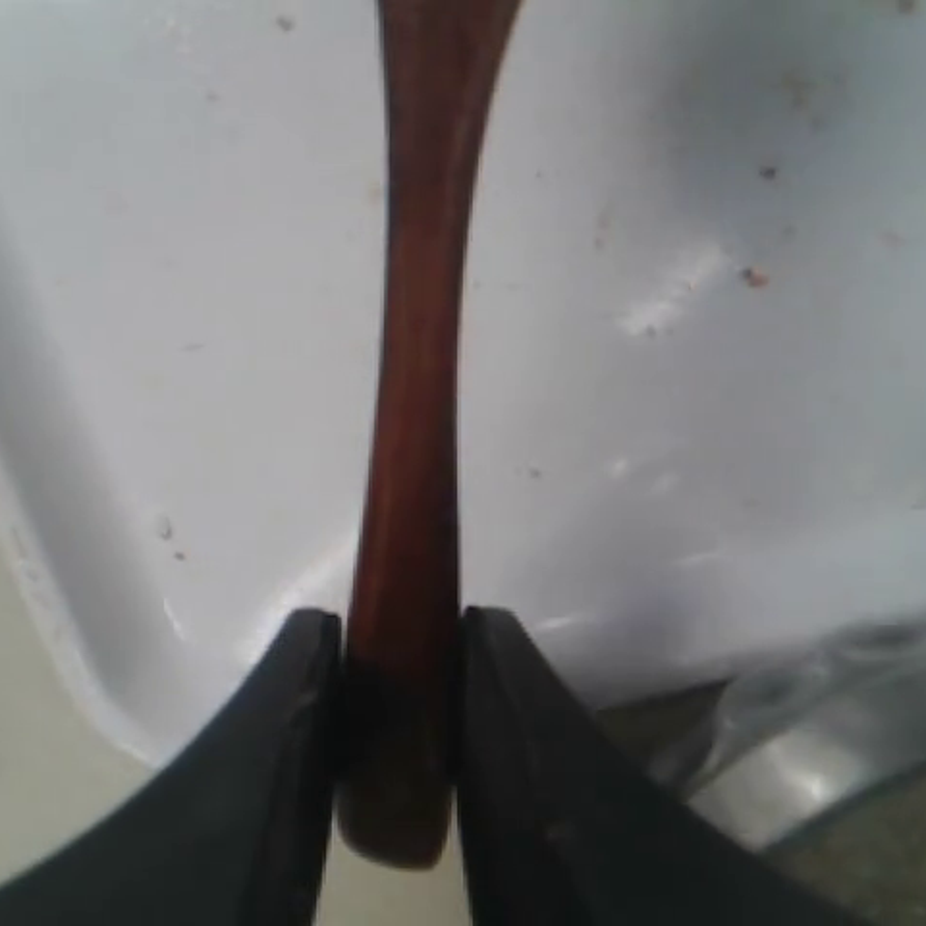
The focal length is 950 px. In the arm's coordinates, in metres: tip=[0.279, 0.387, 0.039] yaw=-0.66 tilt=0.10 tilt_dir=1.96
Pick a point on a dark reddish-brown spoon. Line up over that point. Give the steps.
Dark reddish-brown spoon: pixel (442, 47)
Where the gripper would land: (405, 676)
Offset right in the image ~ 0.002 m
Offset up in the image ~ 0.074 m
Image right, in the arm's axes = (cos(yaw), sin(yaw)) = (cos(-0.66), sin(-0.66)) = (0.790, -0.613)
Image up, in the arm's axes = (-sin(yaw), cos(yaw)) = (0.613, 0.790)
Move = offset right * image right + offset up * image up = 0.002 * (0.790, -0.613) + 0.074 * (0.613, 0.790) = (0.047, 0.057) m
New position = tip + move = (0.279, 0.387) + (0.047, 0.057) = (0.326, 0.444) m
Distance to move = sqrt(0.047**2 + 0.057**2) = 0.074 m
Lined up to begin with (within 0.02 m)? 0.074 >= 0.02, so no
